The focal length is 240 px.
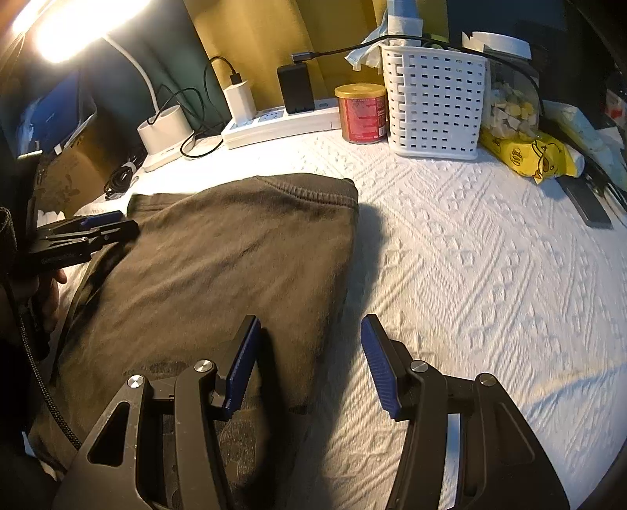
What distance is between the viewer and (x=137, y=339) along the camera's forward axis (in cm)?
12.3

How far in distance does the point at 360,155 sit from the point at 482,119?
13.9 cm

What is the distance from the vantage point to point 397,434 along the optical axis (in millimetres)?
87

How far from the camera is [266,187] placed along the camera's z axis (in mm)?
168

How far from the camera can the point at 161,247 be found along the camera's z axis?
175mm

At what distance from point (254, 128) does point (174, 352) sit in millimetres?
275

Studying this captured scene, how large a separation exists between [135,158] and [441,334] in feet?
1.760

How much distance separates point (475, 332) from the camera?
0.107 meters

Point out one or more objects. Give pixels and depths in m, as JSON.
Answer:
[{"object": "brown shirt", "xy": [220, 275], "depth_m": 0.147}, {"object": "white bed cover", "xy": [490, 275], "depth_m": 0.125}]

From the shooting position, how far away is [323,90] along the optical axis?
0.281 m

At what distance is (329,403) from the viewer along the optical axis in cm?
10.3

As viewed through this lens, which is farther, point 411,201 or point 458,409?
point 411,201

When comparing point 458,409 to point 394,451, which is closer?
point 458,409

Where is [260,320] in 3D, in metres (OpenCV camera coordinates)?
(-0.027, 0.034, 0.125)

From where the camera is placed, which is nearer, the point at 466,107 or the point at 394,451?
the point at 394,451

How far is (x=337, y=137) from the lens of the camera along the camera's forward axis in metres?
0.266

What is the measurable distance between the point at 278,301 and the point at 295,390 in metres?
0.049

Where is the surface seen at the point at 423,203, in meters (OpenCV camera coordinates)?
(0.090, -0.041, 0.173)
